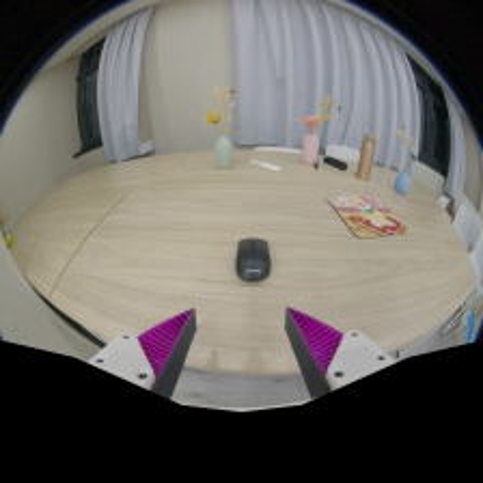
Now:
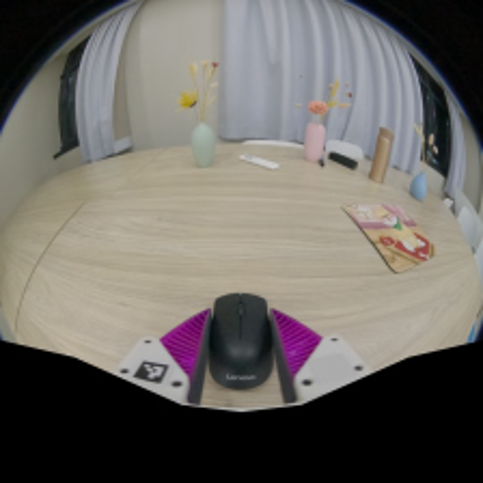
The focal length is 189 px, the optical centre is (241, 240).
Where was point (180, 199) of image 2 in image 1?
[209, 191]
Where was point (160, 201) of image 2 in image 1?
[195, 192]
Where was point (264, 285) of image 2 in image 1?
[265, 236]
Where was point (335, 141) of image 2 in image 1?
[334, 145]
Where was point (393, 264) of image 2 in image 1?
[358, 232]
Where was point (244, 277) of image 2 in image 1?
[254, 232]
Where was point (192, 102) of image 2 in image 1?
[215, 120]
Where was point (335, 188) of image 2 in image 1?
[322, 184]
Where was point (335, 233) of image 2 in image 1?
[314, 213]
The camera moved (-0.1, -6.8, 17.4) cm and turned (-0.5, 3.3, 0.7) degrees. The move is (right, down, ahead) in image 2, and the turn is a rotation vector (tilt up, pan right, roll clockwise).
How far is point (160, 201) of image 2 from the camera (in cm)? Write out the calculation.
Match in image 1: (195, 192)
Lens distortion: too large to triangulate
Depth by eye ≈ 38.2 cm
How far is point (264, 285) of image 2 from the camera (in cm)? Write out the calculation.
Match in image 1: (265, 236)
Lens distortion: small
Without the rotation = (265, 236) rotated by (0.5, -3.3, -0.7) degrees = (254, 234)
Disparity in y = 234 - 285 = -51 px
Pixels from centre = 234 - 240 = -6 px
Depth = (focal length · move down - pixels from centre · move ahead) / disparity = (189 · (-6.8) - (-6) · 17.4) / (-51) = (-1285.2 - (-104.4)) / (-51) = -1180.8 / (-51) = 23.2 cm
